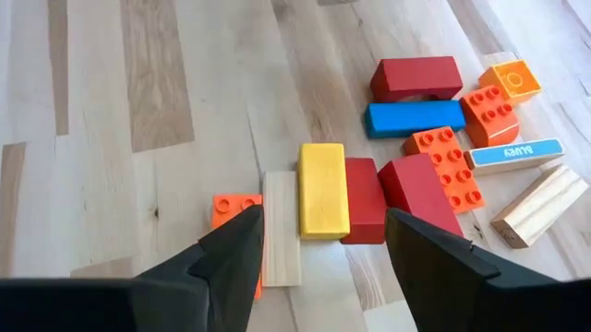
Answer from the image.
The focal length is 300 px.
> Must the end effector translate rightward to align with the tan block?
no
> Tell me how much farther the gripper must advance to line up with the tan block. Measure in cm.
~7.5 centimeters
> Is the gripper going to be short of the yellow brick even after moving 10 centimeters in the direction it points?
no
> Is my end effector aligned on the yellow brick inside 1 centimeter?
no
